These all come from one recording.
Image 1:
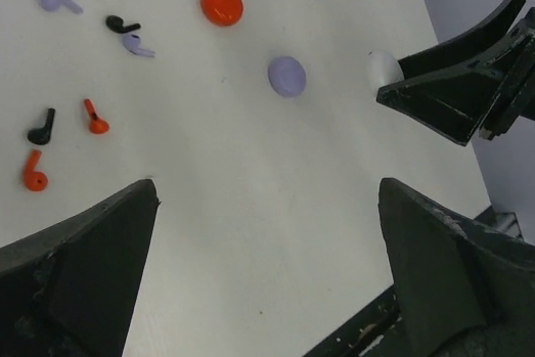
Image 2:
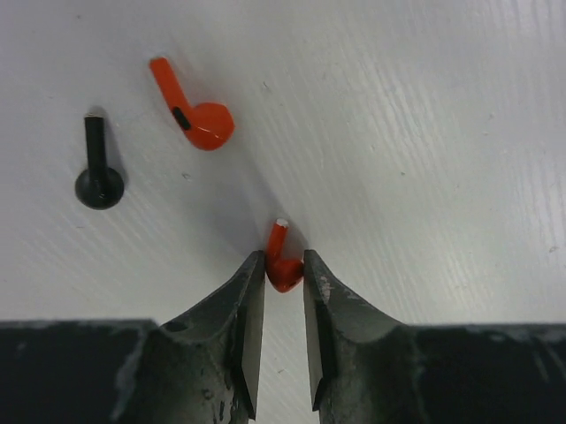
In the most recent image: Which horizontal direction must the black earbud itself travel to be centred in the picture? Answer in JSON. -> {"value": "right"}
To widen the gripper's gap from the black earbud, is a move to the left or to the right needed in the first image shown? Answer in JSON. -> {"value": "right"}
